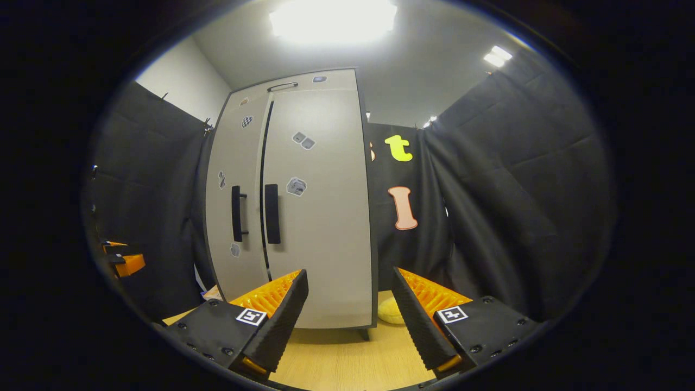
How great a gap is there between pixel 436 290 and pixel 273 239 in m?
0.352

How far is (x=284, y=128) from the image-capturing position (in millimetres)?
403

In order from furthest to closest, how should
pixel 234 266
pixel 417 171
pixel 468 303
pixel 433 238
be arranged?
1. pixel 417 171
2. pixel 433 238
3. pixel 234 266
4. pixel 468 303

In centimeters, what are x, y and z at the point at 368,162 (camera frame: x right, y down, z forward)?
(4.9, -10.6, 41.6)

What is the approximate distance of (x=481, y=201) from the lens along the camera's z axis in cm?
73.4

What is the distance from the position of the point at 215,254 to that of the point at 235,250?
11.7 cm

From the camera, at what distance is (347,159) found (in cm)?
41.1

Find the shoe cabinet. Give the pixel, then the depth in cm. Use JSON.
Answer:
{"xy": [292, 201], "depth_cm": 38.8}

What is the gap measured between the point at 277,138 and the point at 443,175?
112.0 cm

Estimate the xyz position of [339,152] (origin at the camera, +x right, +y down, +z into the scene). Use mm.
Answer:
(-22, -130, 410)

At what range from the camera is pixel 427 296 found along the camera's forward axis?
89mm

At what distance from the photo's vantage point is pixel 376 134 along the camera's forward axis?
1.381 m

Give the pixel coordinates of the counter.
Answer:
[348, 361]

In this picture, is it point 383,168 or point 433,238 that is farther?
point 383,168

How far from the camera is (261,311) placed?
7.1cm

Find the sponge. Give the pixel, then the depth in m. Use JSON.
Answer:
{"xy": [388, 311], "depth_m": 0.506}

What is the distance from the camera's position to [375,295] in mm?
390

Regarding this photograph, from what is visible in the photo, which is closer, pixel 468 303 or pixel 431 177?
pixel 468 303

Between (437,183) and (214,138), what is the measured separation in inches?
53.92

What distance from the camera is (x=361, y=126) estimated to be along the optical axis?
16.73 inches
